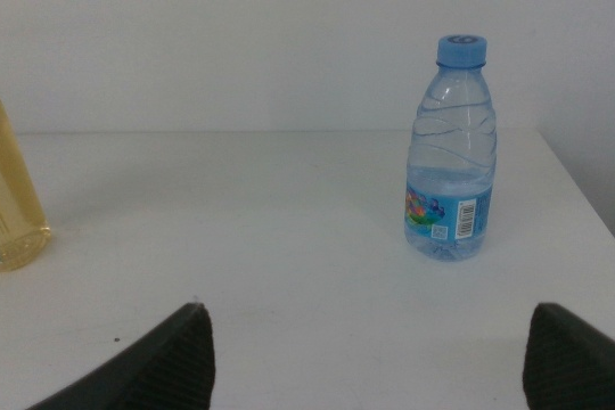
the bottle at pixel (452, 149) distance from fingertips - 0.26 meters
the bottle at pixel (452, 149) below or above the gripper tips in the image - above
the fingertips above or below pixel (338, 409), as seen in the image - above
